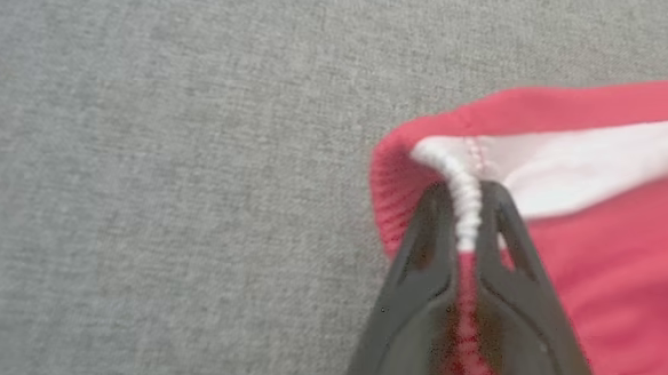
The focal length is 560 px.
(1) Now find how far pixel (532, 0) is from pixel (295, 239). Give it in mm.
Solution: 118
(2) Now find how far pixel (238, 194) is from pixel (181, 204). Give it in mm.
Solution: 12
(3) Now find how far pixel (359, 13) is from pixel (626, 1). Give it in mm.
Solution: 107
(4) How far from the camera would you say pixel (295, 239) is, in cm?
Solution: 12.9
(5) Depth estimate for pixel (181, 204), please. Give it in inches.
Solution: 5.1
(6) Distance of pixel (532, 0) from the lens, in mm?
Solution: 180
